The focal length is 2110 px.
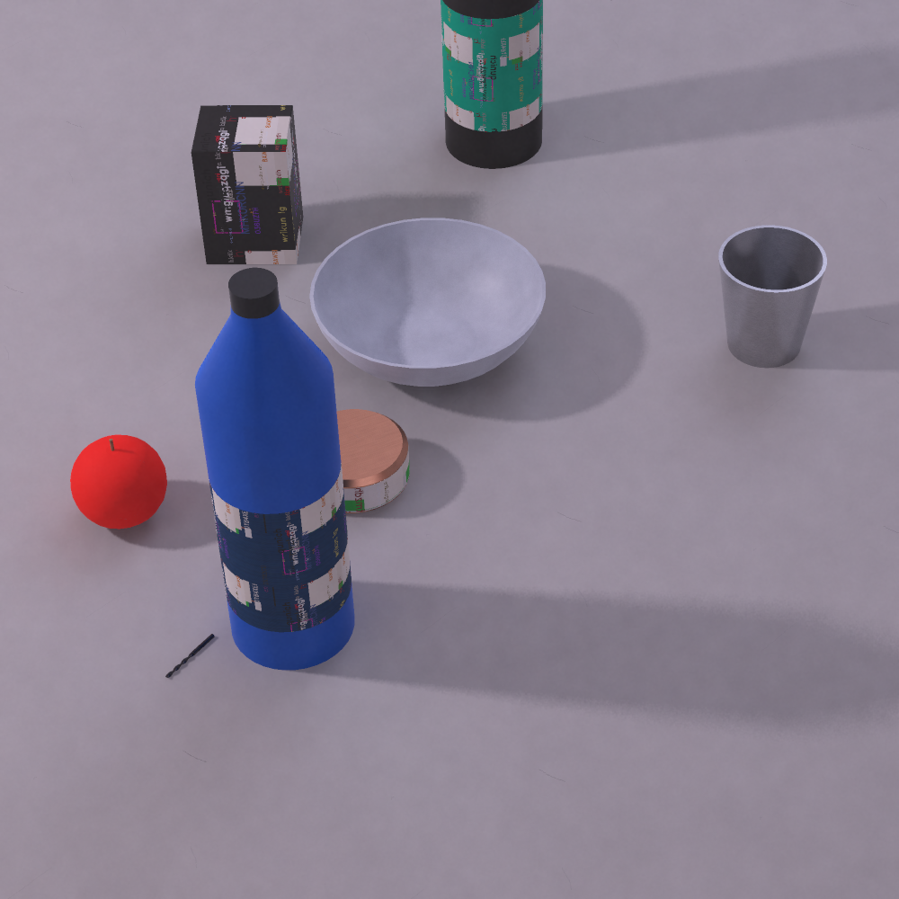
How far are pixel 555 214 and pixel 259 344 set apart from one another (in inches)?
23.50

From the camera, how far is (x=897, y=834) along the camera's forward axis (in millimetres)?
1353

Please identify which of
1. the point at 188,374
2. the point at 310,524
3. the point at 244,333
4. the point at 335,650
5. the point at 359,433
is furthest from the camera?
the point at 188,374

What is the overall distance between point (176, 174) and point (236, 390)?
24.99 inches

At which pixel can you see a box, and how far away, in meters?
(248, 184), 1.735 meters

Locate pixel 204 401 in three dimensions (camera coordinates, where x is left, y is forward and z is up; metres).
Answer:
(0.153, 1.320, 0.030)

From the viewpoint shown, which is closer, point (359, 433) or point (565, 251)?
point (359, 433)

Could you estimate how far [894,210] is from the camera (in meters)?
1.82

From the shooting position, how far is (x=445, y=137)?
1920 mm

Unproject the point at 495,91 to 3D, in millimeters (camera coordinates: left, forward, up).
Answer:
(-40, 1826, 311)

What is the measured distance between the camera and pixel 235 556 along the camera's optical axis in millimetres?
1401

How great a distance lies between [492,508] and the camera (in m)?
1.57

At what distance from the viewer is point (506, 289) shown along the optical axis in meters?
1.72

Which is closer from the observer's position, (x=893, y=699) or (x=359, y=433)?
(x=893, y=699)

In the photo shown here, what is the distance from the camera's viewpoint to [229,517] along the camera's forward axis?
4.516 feet

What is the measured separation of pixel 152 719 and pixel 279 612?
0.379 ft

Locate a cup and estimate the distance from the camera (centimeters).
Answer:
(769,313), 163.0 centimeters

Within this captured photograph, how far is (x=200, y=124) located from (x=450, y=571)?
463 millimetres

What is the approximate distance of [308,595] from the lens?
55.87 inches
